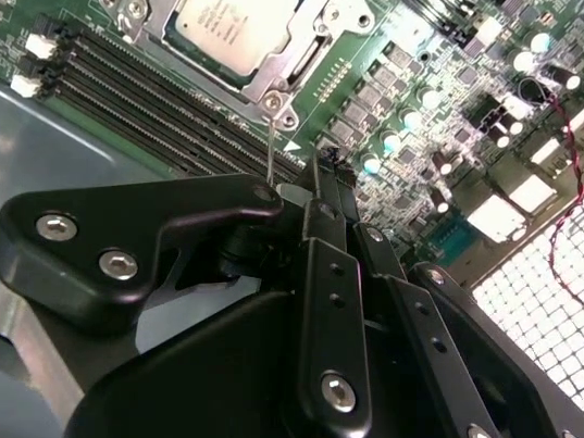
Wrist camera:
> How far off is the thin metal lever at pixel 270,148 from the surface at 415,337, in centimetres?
14.6 centimetres
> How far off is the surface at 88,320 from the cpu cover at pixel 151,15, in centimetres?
15.2 centimetres
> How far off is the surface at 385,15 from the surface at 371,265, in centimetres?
12.5 centimetres
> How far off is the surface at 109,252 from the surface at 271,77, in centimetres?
13.7 centimetres
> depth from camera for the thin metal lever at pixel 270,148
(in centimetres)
21.3 centimetres
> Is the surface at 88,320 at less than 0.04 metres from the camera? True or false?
false
